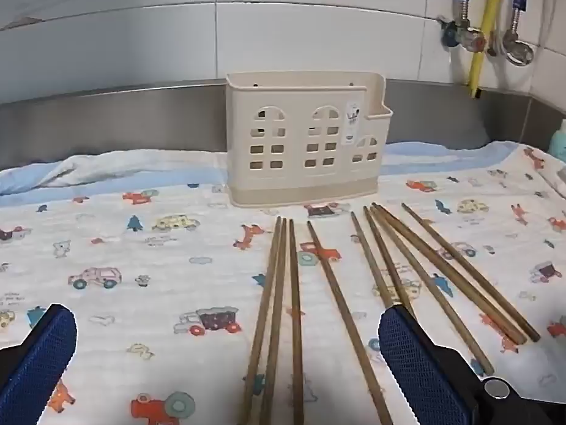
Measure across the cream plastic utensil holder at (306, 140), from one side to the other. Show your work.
Real size ≈ 15.8 cm
Opposite edges: (308, 71), (310, 203)
Size in the image = √((310 - 308)² + (203 - 71)²) = 132 px
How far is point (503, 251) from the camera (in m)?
0.350
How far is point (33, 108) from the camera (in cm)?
45.3
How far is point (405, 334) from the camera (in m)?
0.093
